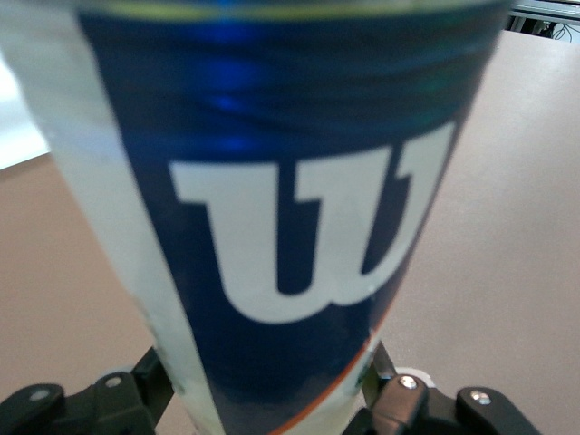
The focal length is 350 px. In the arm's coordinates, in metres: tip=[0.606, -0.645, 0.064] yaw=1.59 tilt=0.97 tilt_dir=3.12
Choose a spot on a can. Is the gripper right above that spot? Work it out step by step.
Can: pixel (290, 227)
Spot straight below the gripper: (271, 409)
Offset right in the picture ≈ 0.005 m
Offset up in the picture ≈ -0.041 m (measured parallel to the ground, though from here the point appears above the landing spot)
Picture right, in the arm's axes = (cos(yaw), sin(yaw)) = (cos(1.59), sin(1.59)) = (-0.019, 1.000)
Picture up, in the arm's axes = (-sin(yaw), cos(yaw)) = (-1.000, -0.019)
Move = offset right × picture right + offset up × picture up = 0.005 × (-0.019, 1.000) + (-0.041) × (-1.000, -0.019) = (0.041, 0.006) m
New position = tip + move = (0.606, -0.645) + (0.041, 0.006) = (0.647, -0.639) m
Length of the move = √(0.041² + 0.006²) = 0.041 m
Lined up (within 0.02 m)? 0.041 ≥ 0.02, so no
